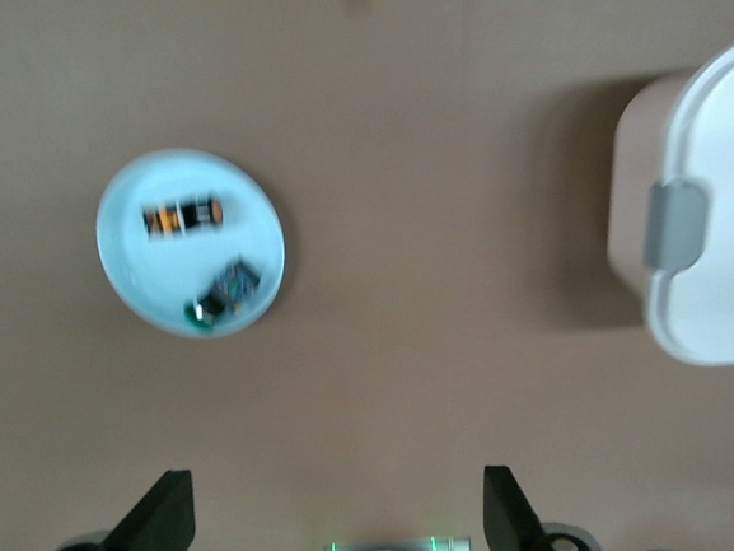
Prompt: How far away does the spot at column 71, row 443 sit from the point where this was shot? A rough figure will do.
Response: 59 cm

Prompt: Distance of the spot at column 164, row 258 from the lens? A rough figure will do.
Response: 51 cm

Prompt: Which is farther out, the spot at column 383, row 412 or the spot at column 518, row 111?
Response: The spot at column 383, row 412

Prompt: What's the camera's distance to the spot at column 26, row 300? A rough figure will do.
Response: 53 cm

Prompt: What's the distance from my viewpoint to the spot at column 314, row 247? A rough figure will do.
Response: 51 cm

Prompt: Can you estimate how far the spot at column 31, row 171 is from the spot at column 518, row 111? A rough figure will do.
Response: 47 cm

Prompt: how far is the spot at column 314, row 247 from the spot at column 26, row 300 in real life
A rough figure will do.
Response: 32 cm

